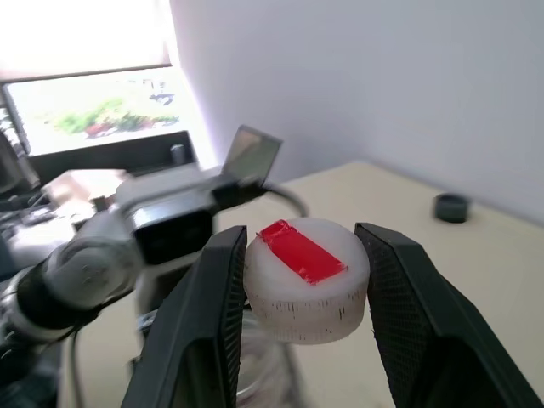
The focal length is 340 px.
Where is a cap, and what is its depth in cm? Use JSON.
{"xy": [302, 271], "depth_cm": 8.4}
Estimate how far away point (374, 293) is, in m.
0.09
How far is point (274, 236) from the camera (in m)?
0.10
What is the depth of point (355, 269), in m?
0.08
